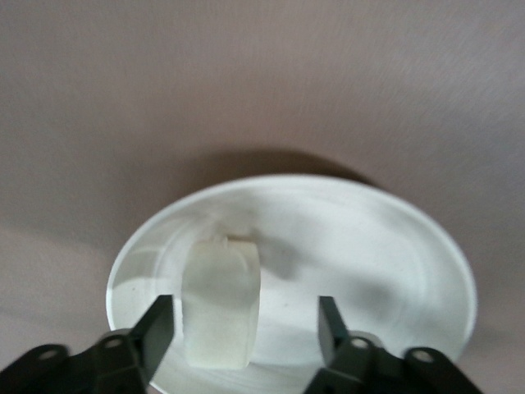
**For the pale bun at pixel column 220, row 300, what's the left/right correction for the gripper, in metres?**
left by 0.010 m

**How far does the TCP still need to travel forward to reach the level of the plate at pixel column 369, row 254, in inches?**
0.5 in

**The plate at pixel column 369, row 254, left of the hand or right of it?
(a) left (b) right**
b

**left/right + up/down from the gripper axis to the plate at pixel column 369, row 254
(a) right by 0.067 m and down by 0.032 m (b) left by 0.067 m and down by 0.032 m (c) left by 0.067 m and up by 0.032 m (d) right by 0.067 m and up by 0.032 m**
d

